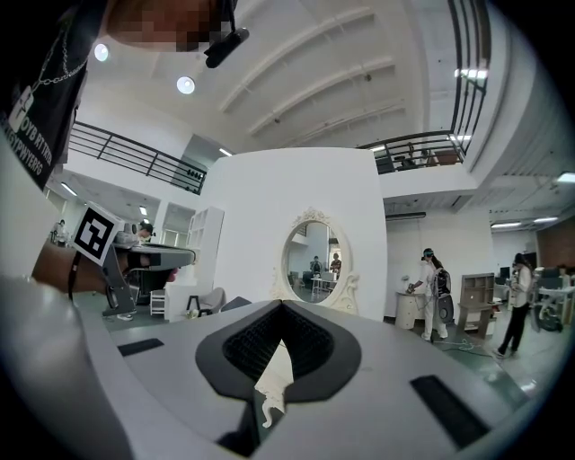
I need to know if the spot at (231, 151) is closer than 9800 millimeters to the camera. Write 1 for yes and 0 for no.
1
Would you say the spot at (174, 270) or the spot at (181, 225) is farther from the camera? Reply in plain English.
The farther one is the spot at (181, 225).
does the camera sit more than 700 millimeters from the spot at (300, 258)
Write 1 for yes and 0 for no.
1
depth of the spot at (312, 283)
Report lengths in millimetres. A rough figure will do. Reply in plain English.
903 millimeters, roughly.
